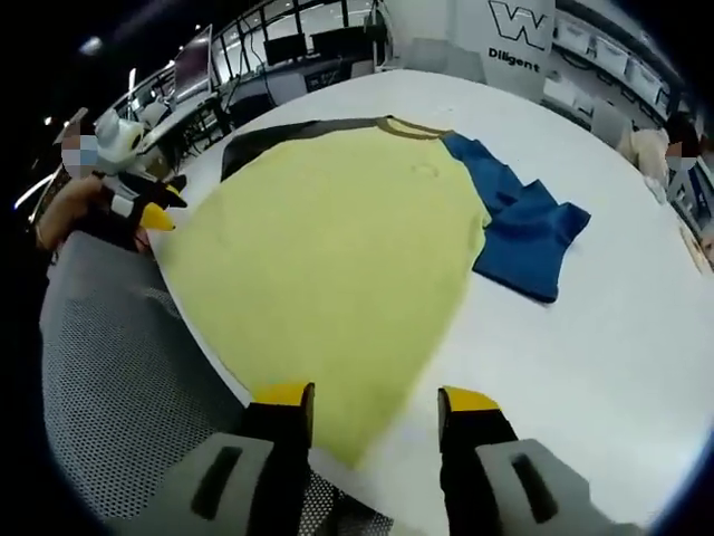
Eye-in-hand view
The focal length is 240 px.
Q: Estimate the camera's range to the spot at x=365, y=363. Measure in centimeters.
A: 15.9
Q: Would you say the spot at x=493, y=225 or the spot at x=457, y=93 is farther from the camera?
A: spot at x=457, y=93
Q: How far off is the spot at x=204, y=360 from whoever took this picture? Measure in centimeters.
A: 16.6
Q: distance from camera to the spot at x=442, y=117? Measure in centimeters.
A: 37.9
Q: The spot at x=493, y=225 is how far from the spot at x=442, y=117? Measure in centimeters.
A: 31.9
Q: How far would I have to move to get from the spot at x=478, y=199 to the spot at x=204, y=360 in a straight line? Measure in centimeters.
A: 32.7
